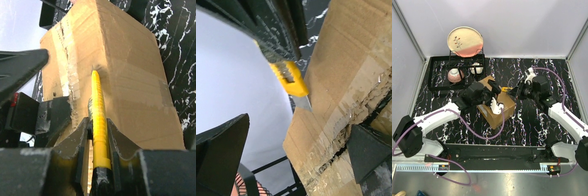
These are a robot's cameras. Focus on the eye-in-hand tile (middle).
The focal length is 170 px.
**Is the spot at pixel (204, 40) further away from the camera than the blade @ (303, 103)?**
Yes.

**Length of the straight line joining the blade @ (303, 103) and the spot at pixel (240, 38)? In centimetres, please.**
53.5 cm or so.

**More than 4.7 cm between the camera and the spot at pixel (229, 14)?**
Yes.

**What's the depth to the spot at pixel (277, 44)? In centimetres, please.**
About 11.8 cm from the camera.

